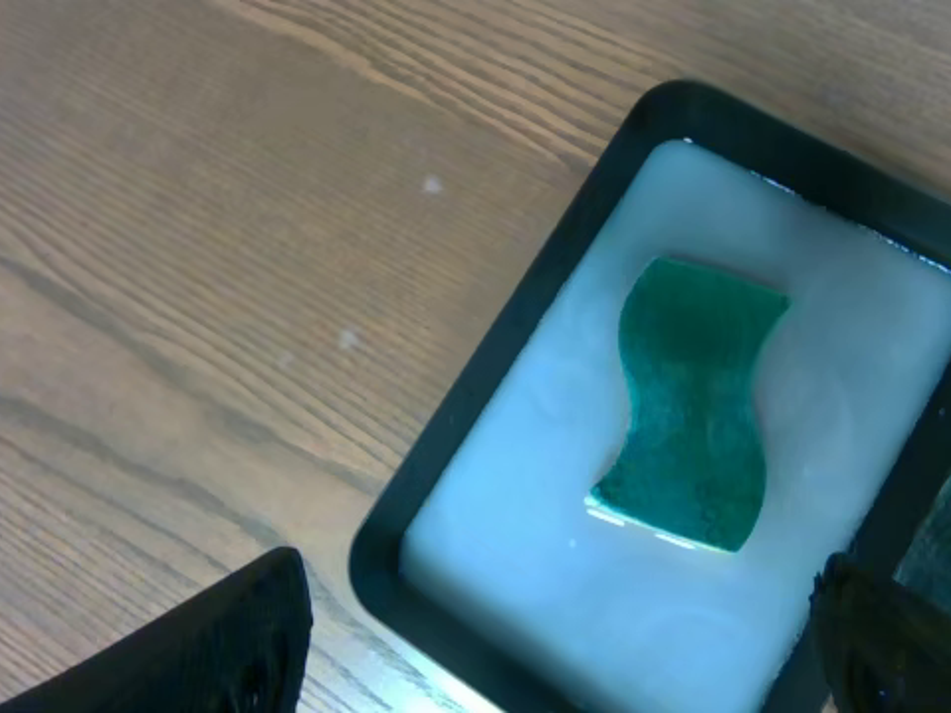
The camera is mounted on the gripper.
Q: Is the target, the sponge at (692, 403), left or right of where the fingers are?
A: right
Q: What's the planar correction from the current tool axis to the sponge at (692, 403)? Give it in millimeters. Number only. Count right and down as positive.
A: [54, 63]
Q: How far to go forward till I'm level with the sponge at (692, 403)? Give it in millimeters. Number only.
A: 163
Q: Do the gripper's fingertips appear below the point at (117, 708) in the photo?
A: no
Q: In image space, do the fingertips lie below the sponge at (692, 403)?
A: yes
